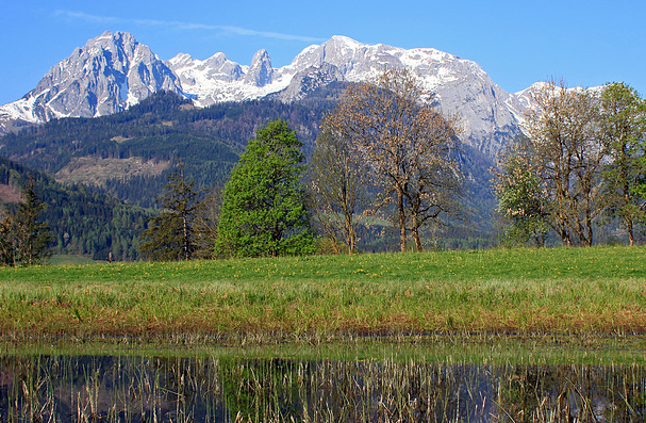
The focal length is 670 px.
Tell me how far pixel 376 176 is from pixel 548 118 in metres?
16.4

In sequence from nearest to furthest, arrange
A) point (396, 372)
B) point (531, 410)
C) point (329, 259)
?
point (531, 410) → point (396, 372) → point (329, 259)

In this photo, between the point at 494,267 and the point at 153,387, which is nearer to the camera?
the point at 153,387

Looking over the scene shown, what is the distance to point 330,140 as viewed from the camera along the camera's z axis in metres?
67.7

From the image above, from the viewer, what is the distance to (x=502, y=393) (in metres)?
12.9

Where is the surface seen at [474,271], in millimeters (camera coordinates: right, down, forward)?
(8367, 3297, 36079)

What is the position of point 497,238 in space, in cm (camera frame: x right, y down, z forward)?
(1863, 283, 6942)

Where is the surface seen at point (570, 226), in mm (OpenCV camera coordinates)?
(23764, 1404, 61614)

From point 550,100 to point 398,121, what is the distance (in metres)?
14.4

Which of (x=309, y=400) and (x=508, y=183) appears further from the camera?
(x=508, y=183)

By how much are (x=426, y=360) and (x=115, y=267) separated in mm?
31058

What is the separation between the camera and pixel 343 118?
58251 mm

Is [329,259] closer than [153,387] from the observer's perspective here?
No

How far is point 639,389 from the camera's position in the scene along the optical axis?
12.7 meters

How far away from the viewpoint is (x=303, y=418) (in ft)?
35.6

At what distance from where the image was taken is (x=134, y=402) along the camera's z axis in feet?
43.2

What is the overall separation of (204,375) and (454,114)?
44285mm

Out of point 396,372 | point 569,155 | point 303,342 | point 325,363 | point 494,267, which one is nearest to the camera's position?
point 396,372

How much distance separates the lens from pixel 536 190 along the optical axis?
61.5 meters

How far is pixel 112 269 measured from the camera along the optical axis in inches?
1692

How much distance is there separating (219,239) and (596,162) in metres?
36.1

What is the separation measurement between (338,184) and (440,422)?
56.9 metres

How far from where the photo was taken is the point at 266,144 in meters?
65.5
